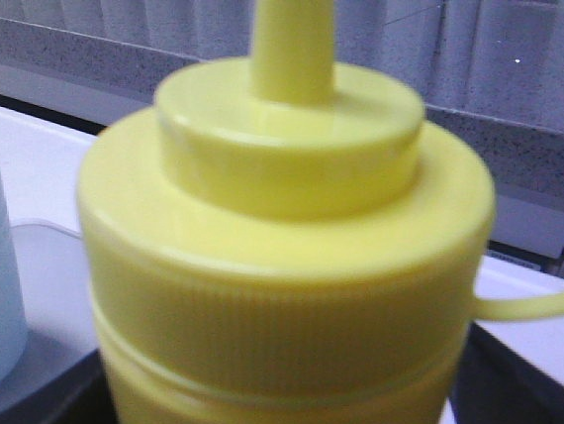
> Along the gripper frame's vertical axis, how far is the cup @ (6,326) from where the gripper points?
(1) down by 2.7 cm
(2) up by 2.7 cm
(1)
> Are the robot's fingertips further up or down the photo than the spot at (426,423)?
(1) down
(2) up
(2)
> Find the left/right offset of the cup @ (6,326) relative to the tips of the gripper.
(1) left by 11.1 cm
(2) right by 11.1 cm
(1)
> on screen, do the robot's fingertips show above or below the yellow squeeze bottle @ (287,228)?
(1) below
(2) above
(1)
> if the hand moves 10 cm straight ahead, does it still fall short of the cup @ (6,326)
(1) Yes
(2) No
(2)
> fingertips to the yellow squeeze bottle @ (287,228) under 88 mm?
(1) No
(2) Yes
(2)
